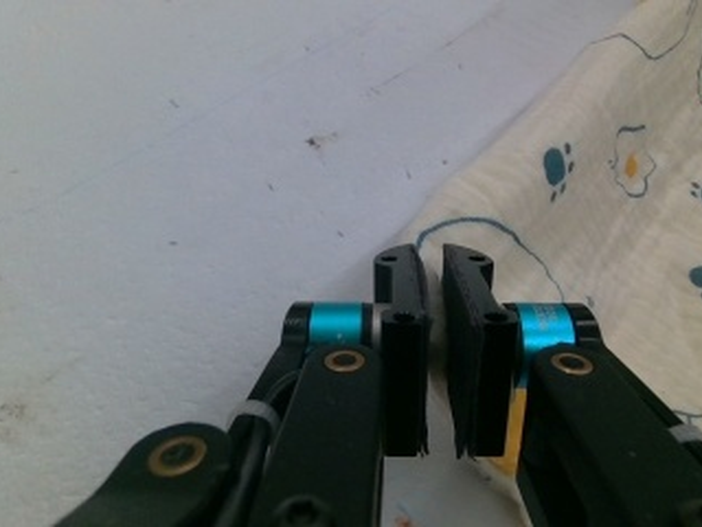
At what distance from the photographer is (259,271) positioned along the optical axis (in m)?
0.155

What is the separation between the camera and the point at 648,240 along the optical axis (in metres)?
0.172

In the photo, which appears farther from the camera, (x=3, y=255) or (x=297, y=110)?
(x=297, y=110)

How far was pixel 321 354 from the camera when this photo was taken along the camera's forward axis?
7.2 cm

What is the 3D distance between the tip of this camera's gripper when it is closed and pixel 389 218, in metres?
0.063

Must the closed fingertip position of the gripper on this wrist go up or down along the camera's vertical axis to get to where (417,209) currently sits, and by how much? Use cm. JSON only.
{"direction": "up", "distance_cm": 2.6}

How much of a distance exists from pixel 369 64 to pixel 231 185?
93 millimetres

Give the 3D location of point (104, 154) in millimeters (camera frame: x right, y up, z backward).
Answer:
(-88, 39, -175)

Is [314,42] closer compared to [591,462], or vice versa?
[591,462]

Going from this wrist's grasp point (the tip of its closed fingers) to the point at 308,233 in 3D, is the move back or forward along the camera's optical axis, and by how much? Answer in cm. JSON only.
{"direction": "forward", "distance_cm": 5.2}

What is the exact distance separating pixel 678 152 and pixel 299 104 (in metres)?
0.163

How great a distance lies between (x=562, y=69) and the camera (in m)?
0.234

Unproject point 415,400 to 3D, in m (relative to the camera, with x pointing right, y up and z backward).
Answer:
(0.011, -0.023, -0.080)

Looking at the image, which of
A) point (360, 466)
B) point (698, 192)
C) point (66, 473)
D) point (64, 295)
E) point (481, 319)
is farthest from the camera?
point (698, 192)

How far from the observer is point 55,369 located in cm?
13.3

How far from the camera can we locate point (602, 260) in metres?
0.165

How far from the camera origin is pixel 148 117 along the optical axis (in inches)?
7.36

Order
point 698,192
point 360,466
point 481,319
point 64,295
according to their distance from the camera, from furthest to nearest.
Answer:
point 698,192 > point 64,295 > point 481,319 > point 360,466

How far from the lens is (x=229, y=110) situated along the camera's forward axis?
0.633 ft

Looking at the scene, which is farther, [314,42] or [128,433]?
[314,42]

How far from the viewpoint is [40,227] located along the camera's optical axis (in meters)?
0.156

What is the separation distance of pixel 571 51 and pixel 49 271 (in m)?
0.257

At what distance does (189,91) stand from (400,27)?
0.359 ft

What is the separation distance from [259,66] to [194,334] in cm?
12.6

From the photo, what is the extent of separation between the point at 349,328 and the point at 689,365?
0.120 m

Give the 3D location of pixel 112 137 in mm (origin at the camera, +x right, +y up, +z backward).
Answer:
(-87, 47, -180)

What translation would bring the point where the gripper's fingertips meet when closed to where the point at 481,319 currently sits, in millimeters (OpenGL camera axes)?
(4, -3, 34)
